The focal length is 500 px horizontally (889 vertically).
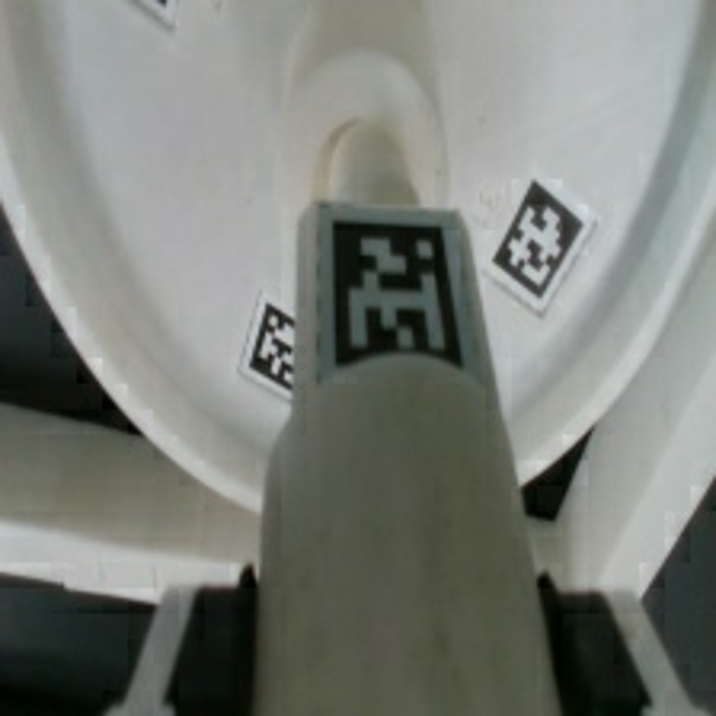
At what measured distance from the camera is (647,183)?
0.150 m

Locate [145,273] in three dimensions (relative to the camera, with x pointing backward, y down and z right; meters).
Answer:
(-0.165, -0.014, -0.071)

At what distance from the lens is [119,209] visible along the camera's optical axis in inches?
6.13

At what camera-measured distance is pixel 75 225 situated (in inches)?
6.01

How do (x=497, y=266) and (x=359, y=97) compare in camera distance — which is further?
(x=497, y=266)

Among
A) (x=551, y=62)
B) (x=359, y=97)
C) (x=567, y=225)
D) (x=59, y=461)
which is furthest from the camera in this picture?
(x=59, y=461)

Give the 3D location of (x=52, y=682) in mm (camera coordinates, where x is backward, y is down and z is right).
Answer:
(-288, 106, -177)

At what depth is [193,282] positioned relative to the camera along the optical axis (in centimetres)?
16.7

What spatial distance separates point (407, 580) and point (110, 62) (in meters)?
0.121

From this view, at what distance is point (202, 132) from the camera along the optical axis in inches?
5.73

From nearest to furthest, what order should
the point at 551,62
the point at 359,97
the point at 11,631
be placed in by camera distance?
1. the point at 359,97
2. the point at 551,62
3. the point at 11,631

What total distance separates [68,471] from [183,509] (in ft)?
0.141

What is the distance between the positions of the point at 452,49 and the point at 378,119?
0.032 meters

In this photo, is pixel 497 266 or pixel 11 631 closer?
pixel 497 266

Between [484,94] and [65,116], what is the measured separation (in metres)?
0.117

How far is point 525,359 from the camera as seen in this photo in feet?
0.590

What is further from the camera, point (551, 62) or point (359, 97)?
point (551, 62)

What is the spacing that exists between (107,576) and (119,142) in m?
0.098

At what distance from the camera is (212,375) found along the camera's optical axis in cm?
18.4

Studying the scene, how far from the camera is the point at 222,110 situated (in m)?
0.143

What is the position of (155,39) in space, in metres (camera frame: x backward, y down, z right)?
(-0.135, -0.047, -0.055)

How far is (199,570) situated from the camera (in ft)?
0.642

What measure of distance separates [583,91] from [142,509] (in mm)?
172
